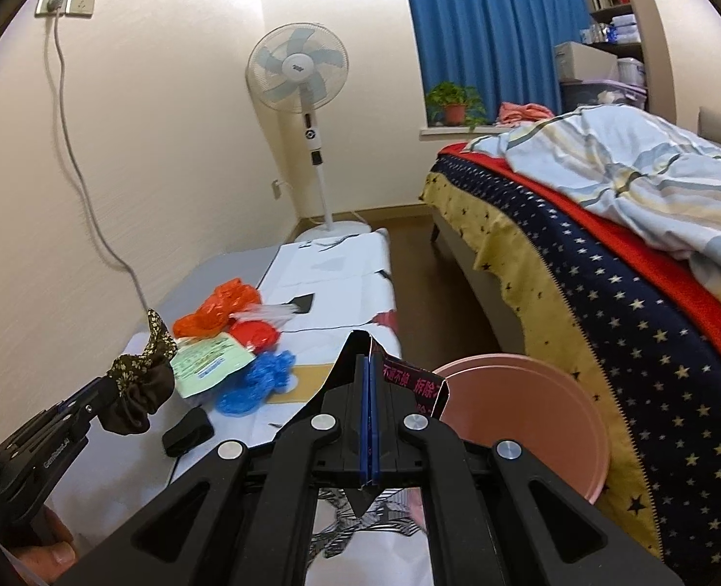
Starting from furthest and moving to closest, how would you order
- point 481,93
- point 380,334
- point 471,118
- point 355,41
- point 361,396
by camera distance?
point 481,93 → point 471,118 → point 355,41 → point 380,334 → point 361,396

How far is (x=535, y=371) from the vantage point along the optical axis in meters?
0.325

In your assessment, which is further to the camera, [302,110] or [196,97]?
[302,110]

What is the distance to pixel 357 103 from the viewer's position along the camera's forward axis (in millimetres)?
1314

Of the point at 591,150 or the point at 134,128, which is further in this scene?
the point at 134,128

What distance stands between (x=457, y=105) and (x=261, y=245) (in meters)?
1.391

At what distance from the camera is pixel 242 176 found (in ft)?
3.221

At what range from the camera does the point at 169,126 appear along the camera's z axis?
1.790ft

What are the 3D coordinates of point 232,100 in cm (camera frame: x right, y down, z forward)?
(-48.0, -71.2, 86.8)

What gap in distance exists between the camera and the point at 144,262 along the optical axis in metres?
0.496

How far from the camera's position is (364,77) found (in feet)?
4.049

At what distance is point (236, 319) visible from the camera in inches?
14.54

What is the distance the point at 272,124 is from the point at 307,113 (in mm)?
224

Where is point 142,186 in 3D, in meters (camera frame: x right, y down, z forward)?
(-0.462, -0.222, 0.479)

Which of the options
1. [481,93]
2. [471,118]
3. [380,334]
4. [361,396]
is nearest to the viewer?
[361,396]

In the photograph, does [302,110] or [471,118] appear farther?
[471,118]

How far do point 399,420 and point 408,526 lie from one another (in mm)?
170

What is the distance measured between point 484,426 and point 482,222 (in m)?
0.436

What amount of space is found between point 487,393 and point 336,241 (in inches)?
17.74

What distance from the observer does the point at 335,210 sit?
162.1 centimetres

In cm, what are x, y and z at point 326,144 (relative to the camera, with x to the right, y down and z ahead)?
(-18.1, -77.7, 142.3)

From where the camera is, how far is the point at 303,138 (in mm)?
1423

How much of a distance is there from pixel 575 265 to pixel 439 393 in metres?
0.259
